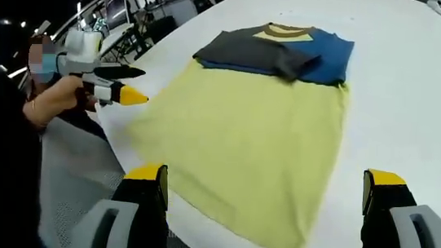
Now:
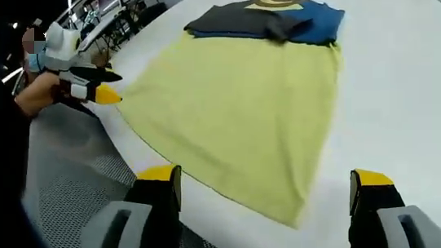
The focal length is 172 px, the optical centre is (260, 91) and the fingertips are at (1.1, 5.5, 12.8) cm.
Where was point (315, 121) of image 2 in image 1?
[319, 166]
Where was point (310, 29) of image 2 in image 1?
[319, 67]
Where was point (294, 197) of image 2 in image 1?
[297, 234]
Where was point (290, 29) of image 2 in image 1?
[299, 66]
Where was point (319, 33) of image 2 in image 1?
[328, 71]
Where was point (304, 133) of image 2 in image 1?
[308, 177]
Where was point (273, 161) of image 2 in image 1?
[277, 201]
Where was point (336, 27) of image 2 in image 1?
[345, 64]
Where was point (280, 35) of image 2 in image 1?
[289, 74]
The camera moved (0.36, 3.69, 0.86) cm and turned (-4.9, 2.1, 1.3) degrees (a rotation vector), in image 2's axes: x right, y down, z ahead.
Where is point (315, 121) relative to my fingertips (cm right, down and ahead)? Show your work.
Match in image 1: (319, 166)
Lens distortion: too large to triangulate
Depth ≈ 17.0 cm
Right of the camera ≈ 5.7 cm
Down from the camera ≈ 3.1 cm
From the fingertips = (right, down, depth) − fingertips = (5.7, 3.1, 17.0) − (1.1, 5.5, 12.8) = (4.6, -2.4, 4.2) cm
Would the fingertips close on that exact spot? no
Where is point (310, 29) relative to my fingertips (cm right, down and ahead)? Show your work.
Match in image 1: (319, 67)
Lens distortion: too large to triangulate
Depth ≈ 27.1 cm
Right of the camera ≈ 8.6 cm
Down from the camera ≈ -10.5 cm
From the fingertips = (right, down, depth) − fingertips = (8.6, -10.5, 27.1) − (1.1, 5.5, 12.8) = (7.5, -16.0, 14.3) cm
Would the fingertips close on that exact spot? no
